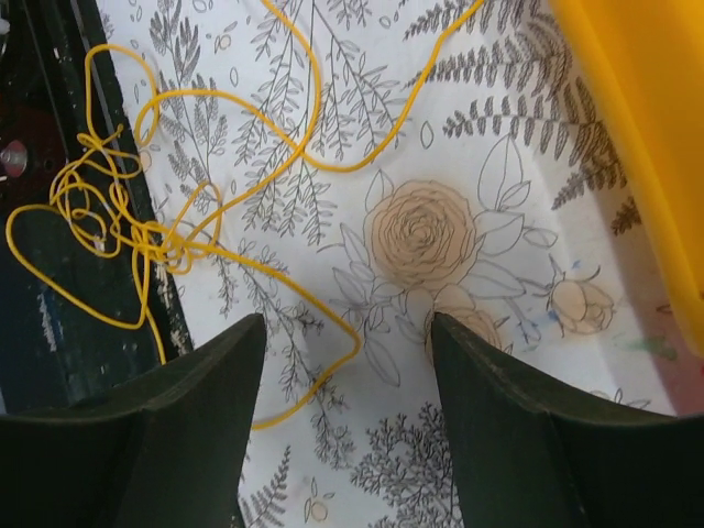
Q1. Distance from camera to the spot at [108, 48] minus distance to the spot at [667, 413]: what is it? [cm] No need to be exact.
A1. 9

Q2. Using depth, how far is the spot at [161, 436] from the spot at [458, 328]? [cm] No need to be exact.
A2. 9

Q3. Given the spot at [458, 328] and the spot at [191, 329], return the one closer to the camera.
A3. spot at [458, 328]

Q4. Calculate the distance from the spot at [108, 48] to the spot at [408, 366]. [cm] No need to be exact.
A4. 21

Q5. Taking depth into account, what's the distance between the spot at [510, 413] and the spot at [191, 329]? [cm] No need to be exact.
A5. 15

